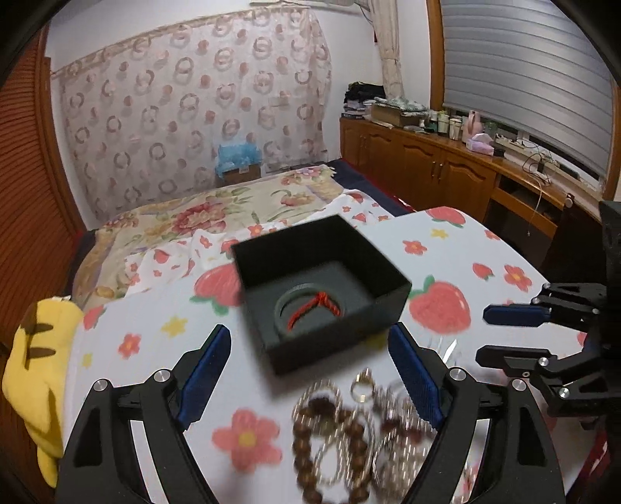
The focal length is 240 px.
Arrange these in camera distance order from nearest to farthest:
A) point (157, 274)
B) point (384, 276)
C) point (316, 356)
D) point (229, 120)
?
point (316, 356)
point (384, 276)
point (157, 274)
point (229, 120)

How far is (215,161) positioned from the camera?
175.1cm

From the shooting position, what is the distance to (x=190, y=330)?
22.4cm

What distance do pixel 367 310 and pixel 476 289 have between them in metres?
0.18

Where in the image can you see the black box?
(321, 287)

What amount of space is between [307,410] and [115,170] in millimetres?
2157

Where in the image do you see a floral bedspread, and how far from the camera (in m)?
(217, 216), 0.998 m

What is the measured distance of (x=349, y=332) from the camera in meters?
0.18

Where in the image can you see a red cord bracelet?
(316,308)

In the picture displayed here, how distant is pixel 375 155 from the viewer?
5.740 feet

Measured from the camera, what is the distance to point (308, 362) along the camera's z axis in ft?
0.62

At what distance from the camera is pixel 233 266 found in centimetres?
29.8

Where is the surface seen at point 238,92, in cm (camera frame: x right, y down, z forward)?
(-57.3, -136.2, 148.0)

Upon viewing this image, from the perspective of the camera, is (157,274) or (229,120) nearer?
(157,274)

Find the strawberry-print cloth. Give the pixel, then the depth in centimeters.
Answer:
(500,248), 30.4 centimeters

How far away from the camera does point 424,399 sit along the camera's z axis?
0.07 m

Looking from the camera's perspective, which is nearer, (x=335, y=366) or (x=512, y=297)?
(x=335, y=366)

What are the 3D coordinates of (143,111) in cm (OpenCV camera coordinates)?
(-127.2, -116.3, 120.2)

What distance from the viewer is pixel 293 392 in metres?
0.18

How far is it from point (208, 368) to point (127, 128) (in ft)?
6.83

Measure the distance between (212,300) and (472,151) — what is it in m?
1.47
